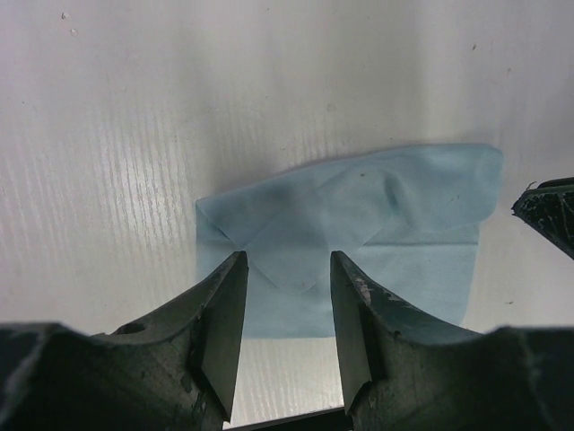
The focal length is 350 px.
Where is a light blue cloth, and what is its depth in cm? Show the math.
Pixel: (404, 210)
Opposite edges: (198, 257), (478, 231)
Size in pixels = sqrt((478 - 198)^2 + (257 - 231)^2) = 281 px
Physical size ≈ 13.5 cm
Depth = focal length * physical size / size in pixels = 350 * 13.5 / 281 = 16.8 cm
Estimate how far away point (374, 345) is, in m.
0.071
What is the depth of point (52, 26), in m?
0.127
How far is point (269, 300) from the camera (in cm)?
16.3
